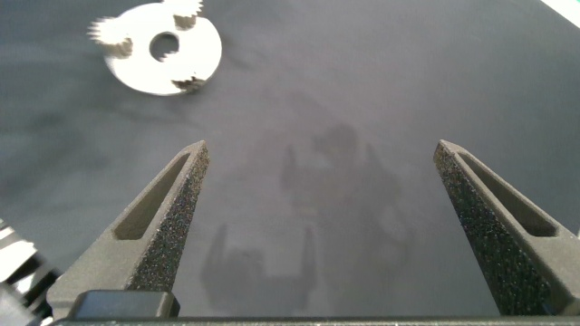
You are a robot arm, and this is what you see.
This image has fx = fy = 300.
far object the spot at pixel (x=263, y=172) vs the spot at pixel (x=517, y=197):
spot at pixel (x=263, y=172)
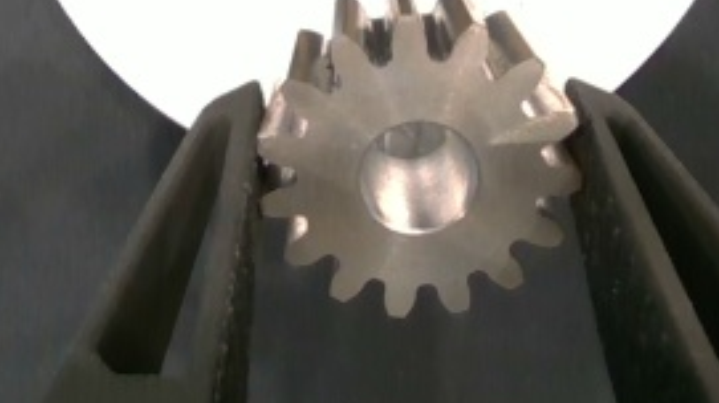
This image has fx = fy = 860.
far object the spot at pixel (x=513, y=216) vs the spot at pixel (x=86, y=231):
spot at pixel (x=86, y=231)
